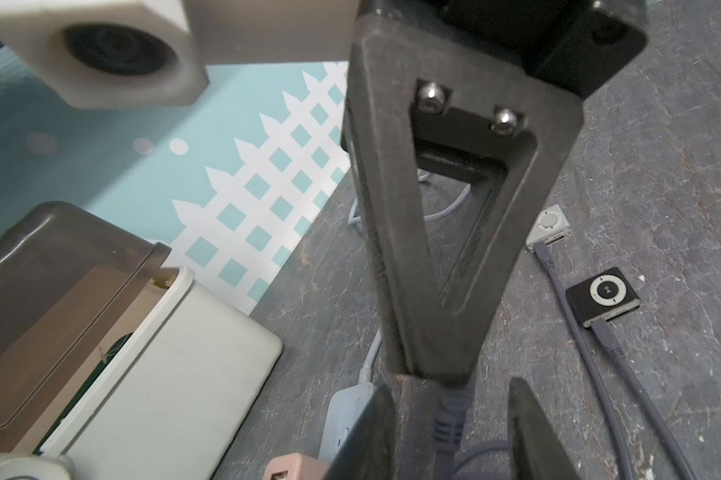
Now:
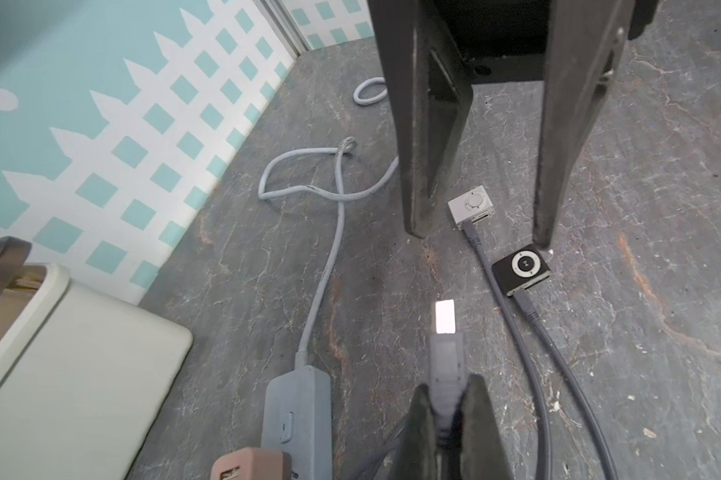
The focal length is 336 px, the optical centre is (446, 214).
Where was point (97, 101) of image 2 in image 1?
[238, 146]
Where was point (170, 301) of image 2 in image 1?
[271, 313]
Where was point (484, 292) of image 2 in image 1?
[556, 321]
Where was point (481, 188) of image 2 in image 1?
[556, 207]
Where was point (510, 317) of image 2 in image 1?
[587, 353]
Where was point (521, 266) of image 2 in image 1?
[602, 292]
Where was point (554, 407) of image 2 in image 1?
[646, 476]
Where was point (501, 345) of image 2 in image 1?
[575, 386]
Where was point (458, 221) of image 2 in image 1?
[529, 242]
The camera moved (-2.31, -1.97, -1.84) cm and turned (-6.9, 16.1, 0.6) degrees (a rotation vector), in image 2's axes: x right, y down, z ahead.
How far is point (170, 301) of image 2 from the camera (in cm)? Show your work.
In image 1: (271, 313)
Lens distortion: small
Corrected for the turn = (271, 313) rotated by (6.9, -16.1, -0.6) degrees = (136, 289)
Disparity in x = 136 − 170 = -34 px
Pixels from centre = 136 − 446 = -310 px
Depth = (focal length × move right − pixels from centre × move ahead) / disparity = (336 × (-2.31) − (-310) × (-1.84)) / (-34) = (-776.16 − 570.4) / (-34) = -1346.56 / (-34) = 39.6 cm
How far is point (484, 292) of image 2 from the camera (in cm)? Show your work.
In image 1: (556, 321)
Lens distortion: small
Corrected for the turn = (556, 321) rotated by (6.9, -16.1, -0.6) degrees = (457, 273)
Disparity in x = 457 − 484 = -27 px
Pixels from centre = 457 − 446 = 11 px
Depth = (focal length × move right − pixels from centre × move ahead) / disparity = (336 × (-2.31) − 11 × (-1.84)) / (-27) = (-776.16 − (-20.24)) / (-27) = -755.92 / (-27) = 28.0 cm
